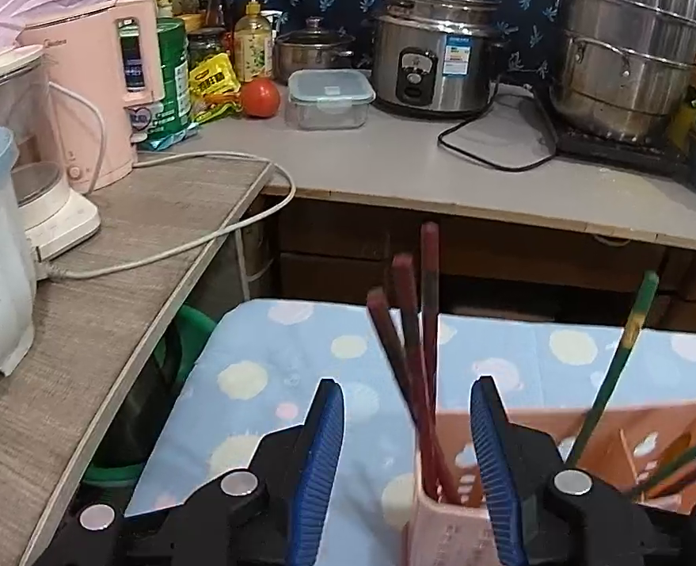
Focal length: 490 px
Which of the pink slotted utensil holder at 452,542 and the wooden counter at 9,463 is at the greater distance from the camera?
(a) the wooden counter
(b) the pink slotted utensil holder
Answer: (a) the wooden counter
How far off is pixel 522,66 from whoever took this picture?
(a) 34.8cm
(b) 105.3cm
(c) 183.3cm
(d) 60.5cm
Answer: (b) 105.3cm
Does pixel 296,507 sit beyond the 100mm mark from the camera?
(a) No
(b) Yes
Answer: (a) No
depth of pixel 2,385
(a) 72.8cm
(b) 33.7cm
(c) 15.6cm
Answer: (b) 33.7cm
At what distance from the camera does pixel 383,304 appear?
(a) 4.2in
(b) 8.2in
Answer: (b) 8.2in
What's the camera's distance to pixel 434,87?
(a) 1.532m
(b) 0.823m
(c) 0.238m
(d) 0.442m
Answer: (b) 0.823m
